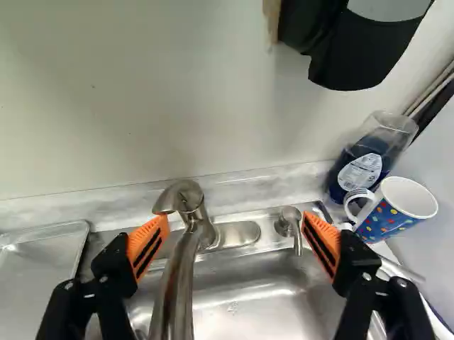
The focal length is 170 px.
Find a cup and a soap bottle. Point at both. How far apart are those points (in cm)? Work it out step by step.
Cup: at (401, 203), depth ≈ 28.4 cm
Soap bottle: at (366, 159), depth ≈ 30.9 cm
Difference in the image plane ≈ 8.8 cm
Depth difference = 30.9 − 28.4 = 2.5 cm
Straight-line distance = √(difference in the image plane² + depth difference²) = √(8.8² + 2.5²) = 9.1 cm
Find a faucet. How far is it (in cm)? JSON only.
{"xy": [183, 197], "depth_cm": 24.8}
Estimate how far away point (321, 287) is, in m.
0.384
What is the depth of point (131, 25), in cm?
18.2
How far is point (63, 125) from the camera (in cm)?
24.8
